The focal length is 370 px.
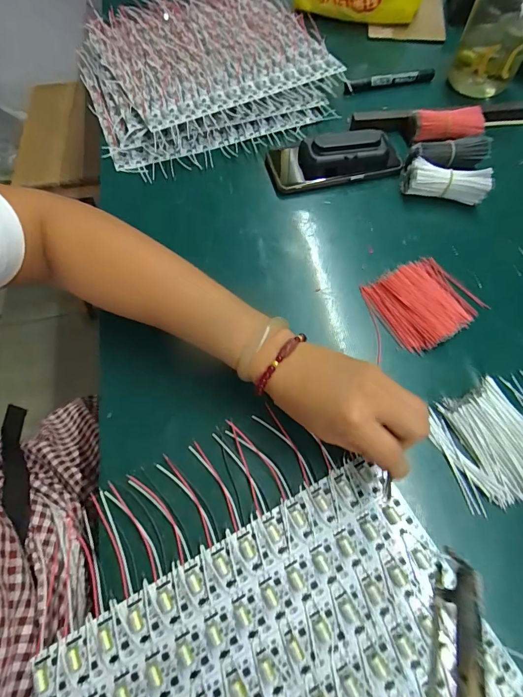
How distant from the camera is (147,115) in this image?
0.464 metres

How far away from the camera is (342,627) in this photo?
26.6cm

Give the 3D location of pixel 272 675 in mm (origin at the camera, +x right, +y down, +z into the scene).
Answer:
(7, 221, 249)

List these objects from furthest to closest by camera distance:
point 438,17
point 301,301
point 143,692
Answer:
point 438,17
point 301,301
point 143,692

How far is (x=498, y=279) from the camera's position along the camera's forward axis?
0.399 metres

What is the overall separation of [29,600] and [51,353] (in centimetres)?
106.5

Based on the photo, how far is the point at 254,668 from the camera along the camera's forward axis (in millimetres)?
256

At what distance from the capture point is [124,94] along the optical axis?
18.91 inches

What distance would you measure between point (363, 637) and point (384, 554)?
5.6cm

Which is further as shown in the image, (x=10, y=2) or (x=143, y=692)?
(x=10, y=2)

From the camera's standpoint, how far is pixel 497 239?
420 mm

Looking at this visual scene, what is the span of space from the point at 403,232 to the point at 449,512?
30.1 centimetres

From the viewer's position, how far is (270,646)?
26.0 cm

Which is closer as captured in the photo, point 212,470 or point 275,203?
point 212,470

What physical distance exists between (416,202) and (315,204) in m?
0.123

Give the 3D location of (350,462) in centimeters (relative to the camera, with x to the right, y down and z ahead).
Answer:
(7.6, 9.8, 31.5)

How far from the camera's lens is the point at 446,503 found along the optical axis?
0.306m

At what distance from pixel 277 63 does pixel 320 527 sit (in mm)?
576

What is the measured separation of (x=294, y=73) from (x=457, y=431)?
49.9 cm

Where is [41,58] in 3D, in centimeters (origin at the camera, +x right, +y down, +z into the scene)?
(-67.3, -88.6, 112.6)

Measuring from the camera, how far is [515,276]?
15.77 inches

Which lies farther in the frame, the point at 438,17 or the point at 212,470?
the point at 438,17

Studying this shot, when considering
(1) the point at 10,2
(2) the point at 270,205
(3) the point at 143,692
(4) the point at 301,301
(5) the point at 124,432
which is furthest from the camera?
(1) the point at 10,2
